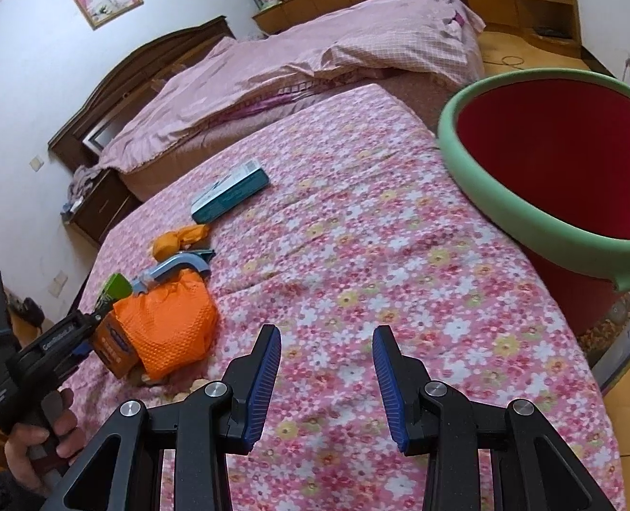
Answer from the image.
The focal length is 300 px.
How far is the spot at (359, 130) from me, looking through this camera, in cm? Roughly 29.3 centimeters from the viewpoint.
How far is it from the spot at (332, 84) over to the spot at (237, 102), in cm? The distance is about 35.3 centimeters.
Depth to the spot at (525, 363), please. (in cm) That's 10.8 centimeters.
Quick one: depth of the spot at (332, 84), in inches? About 27.0 inches from the camera.
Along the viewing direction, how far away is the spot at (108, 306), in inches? Estimated at 8.7 inches.
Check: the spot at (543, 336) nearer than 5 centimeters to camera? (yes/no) No
